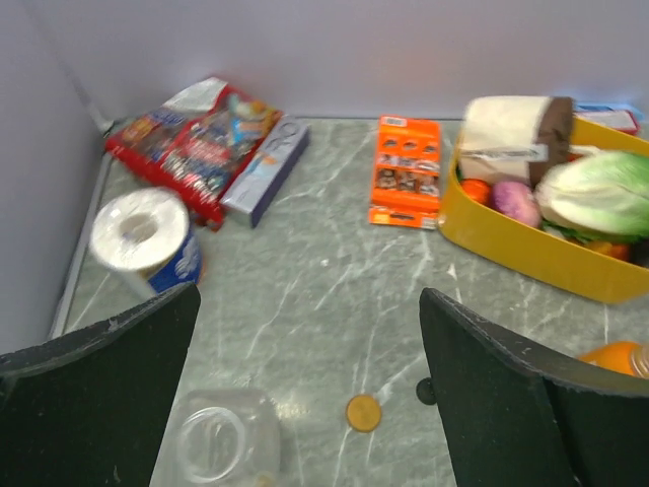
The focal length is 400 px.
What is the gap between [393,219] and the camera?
0.578m

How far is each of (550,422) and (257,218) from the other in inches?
20.34

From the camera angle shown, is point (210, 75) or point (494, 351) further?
point (210, 75)

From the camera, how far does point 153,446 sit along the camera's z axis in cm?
11.3

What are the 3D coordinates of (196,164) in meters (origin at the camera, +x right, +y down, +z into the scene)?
(-0.178, -0.114, 0.555)

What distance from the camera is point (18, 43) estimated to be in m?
0.470

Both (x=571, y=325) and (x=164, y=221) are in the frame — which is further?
(x=571, y=325)

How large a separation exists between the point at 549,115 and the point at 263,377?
45.6 cm

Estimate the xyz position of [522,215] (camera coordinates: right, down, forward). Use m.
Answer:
(0.236, -0.036, 0.467)

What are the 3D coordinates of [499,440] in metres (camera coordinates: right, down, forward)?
(0.039, 0.043, 0.087)

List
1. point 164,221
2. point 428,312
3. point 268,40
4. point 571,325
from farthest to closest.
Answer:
1. point 268,40
2. point 571,325
3. point 164,221
4. point 428,312

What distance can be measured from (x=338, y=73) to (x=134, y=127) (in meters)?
0.315

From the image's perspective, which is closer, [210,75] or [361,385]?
[361,385]

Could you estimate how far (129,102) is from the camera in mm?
646

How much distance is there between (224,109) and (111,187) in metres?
0.209

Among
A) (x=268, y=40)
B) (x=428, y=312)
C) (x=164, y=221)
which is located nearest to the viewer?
(x=428, y=312)

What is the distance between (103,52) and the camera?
56.3 centimetres

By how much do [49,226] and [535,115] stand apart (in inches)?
24.65

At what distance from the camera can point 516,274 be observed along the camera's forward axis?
1.817ft

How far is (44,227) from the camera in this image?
19.96 inches

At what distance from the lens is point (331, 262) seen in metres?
0.550

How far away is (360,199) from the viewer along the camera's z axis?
60.3cm

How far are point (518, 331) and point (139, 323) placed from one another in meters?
0.518
